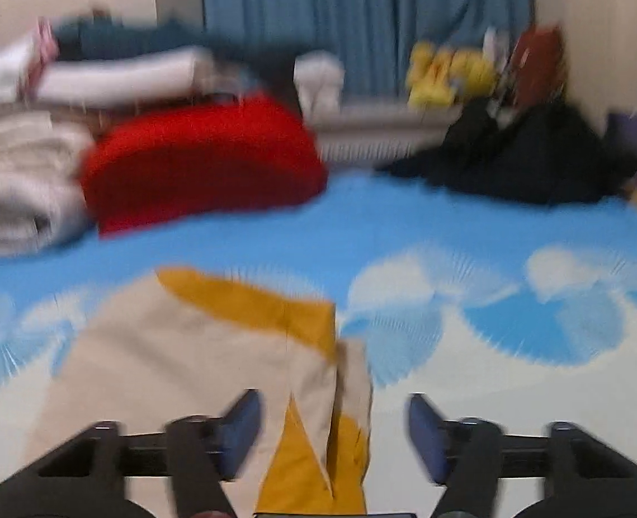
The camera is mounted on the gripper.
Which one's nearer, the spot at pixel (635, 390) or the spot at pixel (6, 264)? The spot at pixel (635, 390)
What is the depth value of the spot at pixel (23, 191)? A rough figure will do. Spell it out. Eight hundred forty-eight millimetres
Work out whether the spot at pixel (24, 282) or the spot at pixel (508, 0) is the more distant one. The spot at pixel (508, 0)
